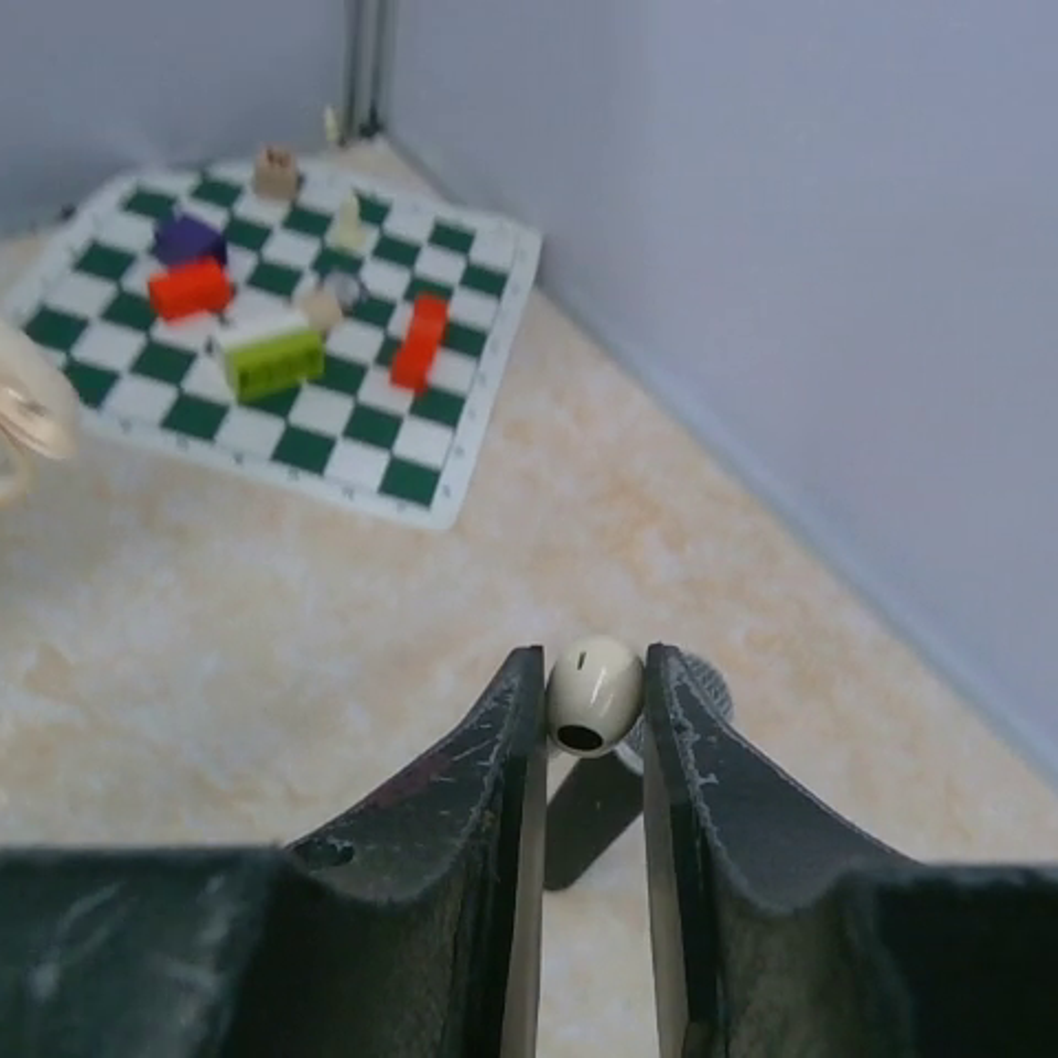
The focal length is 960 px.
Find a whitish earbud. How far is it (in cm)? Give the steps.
Location: (596, 673)
Edge pixels: (586, 757), (600, 634)
Span in pixels = sqrt((600 - 586)^2 + (757 - 634)^2) = 124 px
True span: about 1.8 cm
Depth = focal length * true span / span in pixels = 960 * 1.8 / 124 = 13.9 cm
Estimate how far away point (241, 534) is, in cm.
60.1
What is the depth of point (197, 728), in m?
0.527
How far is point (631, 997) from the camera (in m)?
0.514
